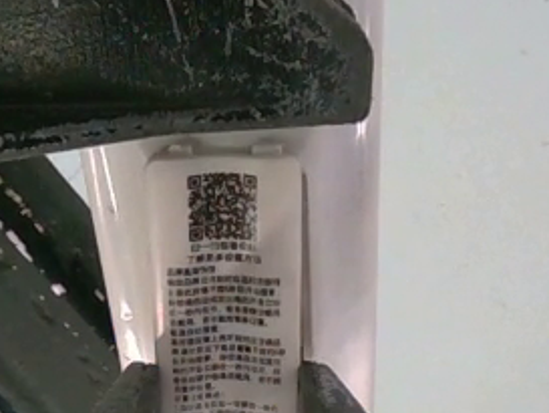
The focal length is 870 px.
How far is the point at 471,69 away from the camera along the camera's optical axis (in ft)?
1.091

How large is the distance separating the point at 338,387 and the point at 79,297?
0.844 feet

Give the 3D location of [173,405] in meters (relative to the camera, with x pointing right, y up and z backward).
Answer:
(-0.017, -0.033, -0.140)

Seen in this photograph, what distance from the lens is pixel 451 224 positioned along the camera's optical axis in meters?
0.348

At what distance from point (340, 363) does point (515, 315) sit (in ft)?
0.721

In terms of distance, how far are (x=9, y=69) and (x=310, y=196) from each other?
2.01 inches

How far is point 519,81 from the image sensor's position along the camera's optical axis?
0.333 meters

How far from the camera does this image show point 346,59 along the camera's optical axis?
0.117 metres

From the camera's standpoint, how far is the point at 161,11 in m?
0.112

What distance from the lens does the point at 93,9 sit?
0.112 m

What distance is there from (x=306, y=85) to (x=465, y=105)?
0.229 m

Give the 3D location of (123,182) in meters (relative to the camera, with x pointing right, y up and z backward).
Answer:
(-0.024, 0.004, -0.137)

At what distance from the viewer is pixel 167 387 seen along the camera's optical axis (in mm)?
139

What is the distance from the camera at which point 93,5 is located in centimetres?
11.1

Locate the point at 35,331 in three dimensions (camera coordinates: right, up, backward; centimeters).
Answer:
(-10.3, -5.4, -36.5)

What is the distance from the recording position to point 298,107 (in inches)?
4.72

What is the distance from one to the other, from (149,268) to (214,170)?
20mm
